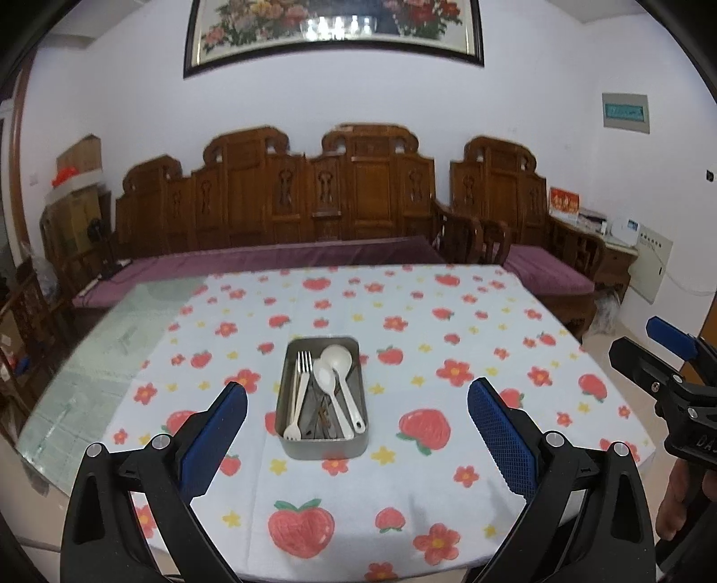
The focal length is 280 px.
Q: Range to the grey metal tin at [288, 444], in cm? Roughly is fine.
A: The camera is 31 centimetres from the grey metal tin at [288, 444].
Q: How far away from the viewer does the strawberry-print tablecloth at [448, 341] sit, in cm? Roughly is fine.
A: Close to 55 centimetres.
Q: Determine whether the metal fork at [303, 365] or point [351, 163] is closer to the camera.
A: It's the metal fork at [303, 365].
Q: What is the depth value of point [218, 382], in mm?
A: Roughly 448 millimetres.
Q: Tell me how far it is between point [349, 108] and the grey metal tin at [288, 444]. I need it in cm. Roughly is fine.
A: The distance is about 155 centimetres.
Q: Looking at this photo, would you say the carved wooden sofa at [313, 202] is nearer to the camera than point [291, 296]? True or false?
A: False
